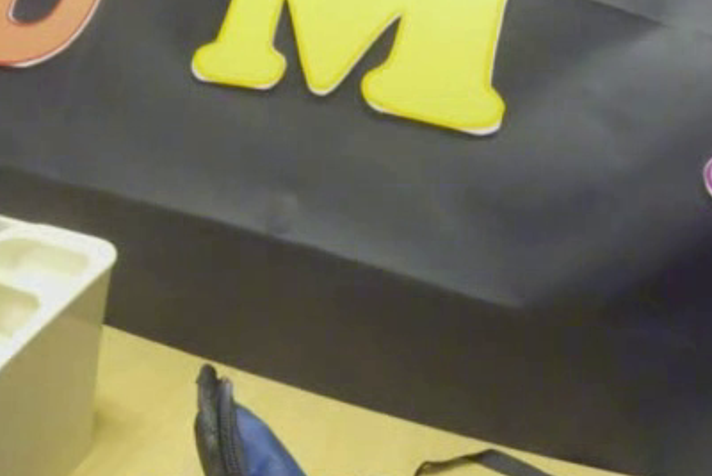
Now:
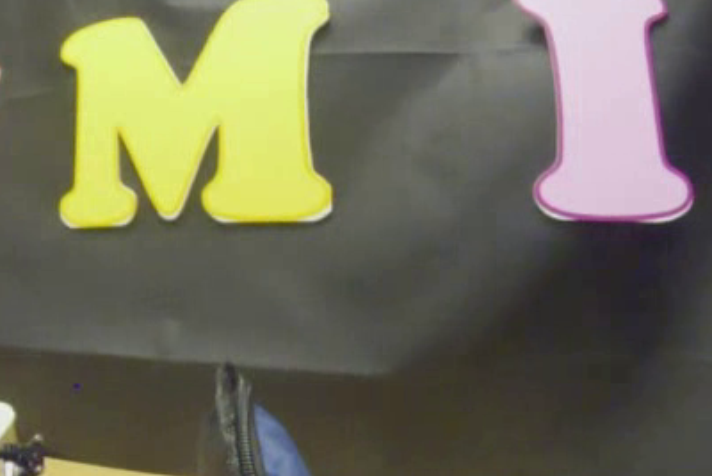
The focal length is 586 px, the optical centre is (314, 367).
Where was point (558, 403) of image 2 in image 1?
[655, 380]
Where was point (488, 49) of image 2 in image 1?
[689, 27]
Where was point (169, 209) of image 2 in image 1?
[322, 84]
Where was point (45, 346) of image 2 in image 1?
[135, 196]
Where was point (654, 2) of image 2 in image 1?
out of view
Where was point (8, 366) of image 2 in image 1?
[87, 210]
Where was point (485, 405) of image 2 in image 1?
[588, 364]
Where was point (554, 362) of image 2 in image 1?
[667, 338]
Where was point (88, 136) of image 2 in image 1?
out of view
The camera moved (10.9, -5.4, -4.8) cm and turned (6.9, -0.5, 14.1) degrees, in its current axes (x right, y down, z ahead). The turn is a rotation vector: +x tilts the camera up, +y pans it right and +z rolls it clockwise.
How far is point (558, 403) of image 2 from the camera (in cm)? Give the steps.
In image 1: (655, 380)
Lens distortion: too large to triangulate
Depth by eye ≈ 60.8 cm
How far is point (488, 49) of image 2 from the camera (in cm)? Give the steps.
In image 1: (689, 27)
Lens distortion: too large to triangulate
Depth by eye ≈ 51.0 cm
